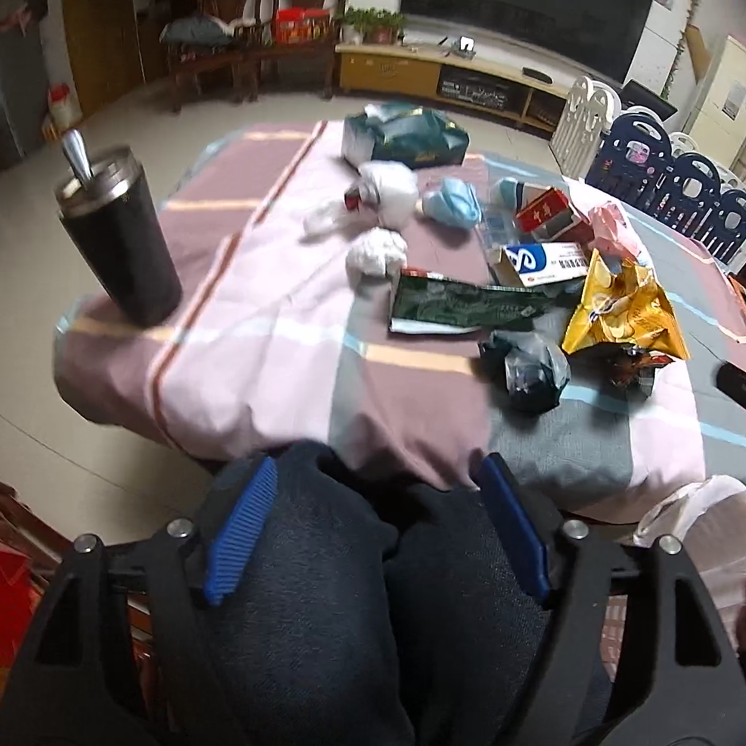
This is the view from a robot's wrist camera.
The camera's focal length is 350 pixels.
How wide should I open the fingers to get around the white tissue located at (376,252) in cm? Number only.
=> 5.1
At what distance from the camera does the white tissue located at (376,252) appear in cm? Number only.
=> 28.8
